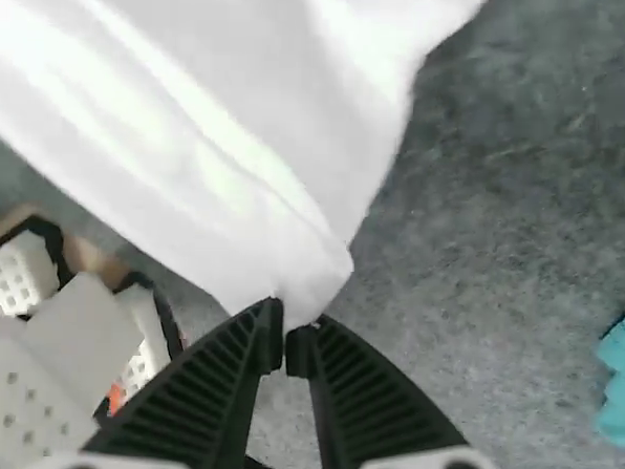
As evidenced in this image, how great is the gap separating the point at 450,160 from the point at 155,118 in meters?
0.114

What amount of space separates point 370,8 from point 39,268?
186 mm

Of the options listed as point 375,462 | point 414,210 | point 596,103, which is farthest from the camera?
point 414,210

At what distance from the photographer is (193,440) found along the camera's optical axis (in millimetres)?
83

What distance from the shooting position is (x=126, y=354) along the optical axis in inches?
8.52

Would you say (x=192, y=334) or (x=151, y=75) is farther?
(x=192, y=334)

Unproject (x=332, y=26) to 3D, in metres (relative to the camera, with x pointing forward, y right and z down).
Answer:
(0.161, 0.007, -0.070)

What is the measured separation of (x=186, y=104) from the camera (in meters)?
0.178

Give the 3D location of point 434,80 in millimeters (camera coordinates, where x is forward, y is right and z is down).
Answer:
(165, 43, -54)

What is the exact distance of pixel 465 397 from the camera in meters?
0.234

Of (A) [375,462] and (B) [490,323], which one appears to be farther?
(B) [490,323]

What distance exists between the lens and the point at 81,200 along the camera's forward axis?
21.3 cm

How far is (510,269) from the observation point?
19.5 centimetres

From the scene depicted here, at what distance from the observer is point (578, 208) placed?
178mm

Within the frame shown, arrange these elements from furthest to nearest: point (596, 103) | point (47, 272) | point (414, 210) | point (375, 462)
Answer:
point (47, 272), point (414, 210), point (596, 103), point (375, 462)

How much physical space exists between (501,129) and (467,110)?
0.047ft

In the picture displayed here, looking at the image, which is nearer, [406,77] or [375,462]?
[375,462]

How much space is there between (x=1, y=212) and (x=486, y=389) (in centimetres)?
24.6

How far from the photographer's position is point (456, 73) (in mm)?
162

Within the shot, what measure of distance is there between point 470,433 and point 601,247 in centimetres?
12.1

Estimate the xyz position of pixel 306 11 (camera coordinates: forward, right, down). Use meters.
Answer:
(0.160, -0.002, -0.075)

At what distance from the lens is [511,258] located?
19.3 centimetres

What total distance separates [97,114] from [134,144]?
1.8 centimetres
